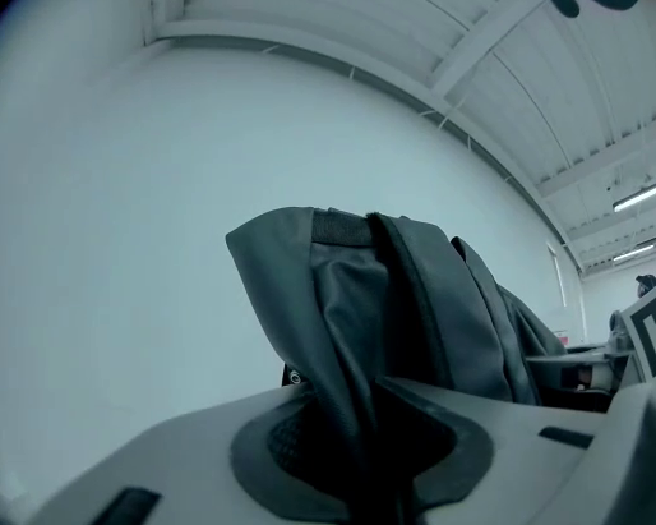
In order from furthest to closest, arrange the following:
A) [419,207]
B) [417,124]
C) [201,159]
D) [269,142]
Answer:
[417,124] > [419,207] > [269,142] > [201,159]

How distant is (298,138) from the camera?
0.692 meters

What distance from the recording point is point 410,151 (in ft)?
2.984

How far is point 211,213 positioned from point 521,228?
208.8cm

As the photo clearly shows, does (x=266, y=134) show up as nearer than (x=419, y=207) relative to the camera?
Yes

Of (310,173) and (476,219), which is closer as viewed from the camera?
(310,173)

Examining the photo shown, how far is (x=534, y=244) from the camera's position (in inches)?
47.95

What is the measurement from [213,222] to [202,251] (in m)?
0.083

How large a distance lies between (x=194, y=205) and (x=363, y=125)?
82.7 centimetres

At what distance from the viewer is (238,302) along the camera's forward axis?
1.466 ft

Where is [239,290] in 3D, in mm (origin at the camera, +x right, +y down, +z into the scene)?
(-219, 65, 457)

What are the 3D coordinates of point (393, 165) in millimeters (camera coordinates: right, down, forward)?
(289, -455, 816)

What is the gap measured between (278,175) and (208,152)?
0.251 m

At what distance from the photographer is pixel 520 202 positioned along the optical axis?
54.53 inches

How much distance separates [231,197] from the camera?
1.747 ft

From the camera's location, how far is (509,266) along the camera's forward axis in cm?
90.4

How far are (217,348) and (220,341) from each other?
1.6 cm

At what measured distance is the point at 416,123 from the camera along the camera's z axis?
1.077 metres

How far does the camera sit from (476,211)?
0.944 m

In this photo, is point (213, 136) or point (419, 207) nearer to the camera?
point (213, 136)

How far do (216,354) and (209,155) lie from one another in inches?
23.26

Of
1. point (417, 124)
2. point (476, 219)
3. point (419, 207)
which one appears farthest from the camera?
point (417, 124)

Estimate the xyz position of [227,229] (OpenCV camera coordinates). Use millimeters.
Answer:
(-269, -92, 500)
